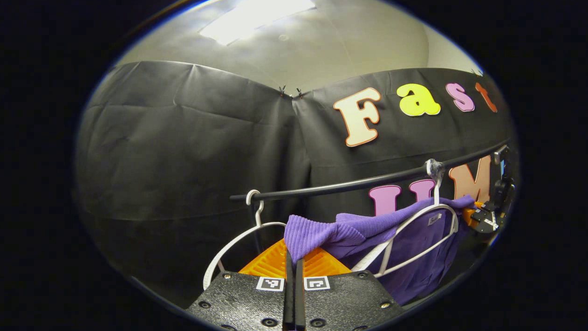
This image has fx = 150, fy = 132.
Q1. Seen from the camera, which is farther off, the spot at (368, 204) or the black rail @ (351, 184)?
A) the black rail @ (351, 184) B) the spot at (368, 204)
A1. B)

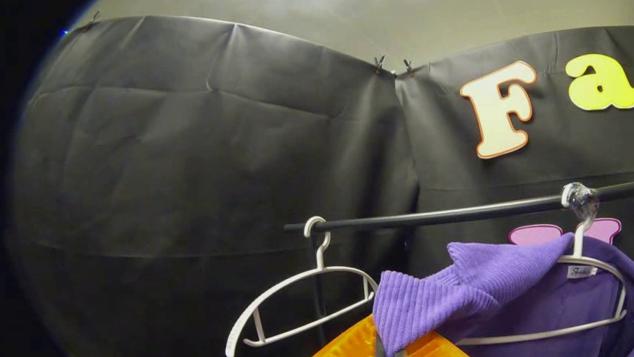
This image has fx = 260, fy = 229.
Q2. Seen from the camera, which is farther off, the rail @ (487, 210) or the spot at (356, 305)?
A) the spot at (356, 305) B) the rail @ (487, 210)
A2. A)

